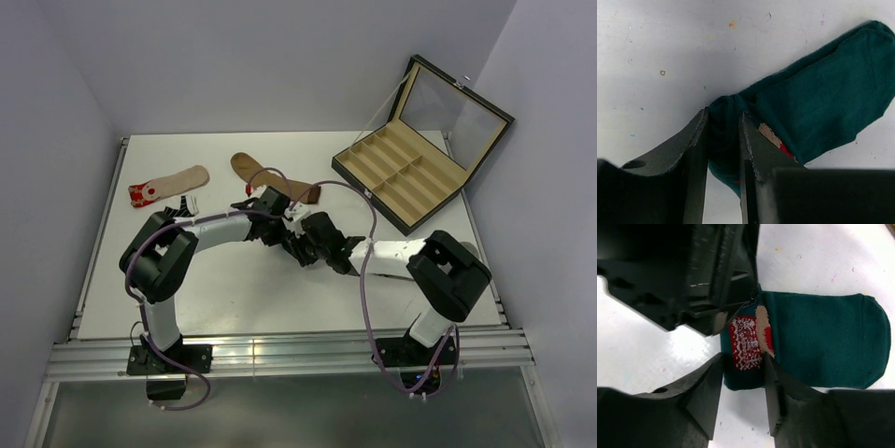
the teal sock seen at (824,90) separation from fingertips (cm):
7.1
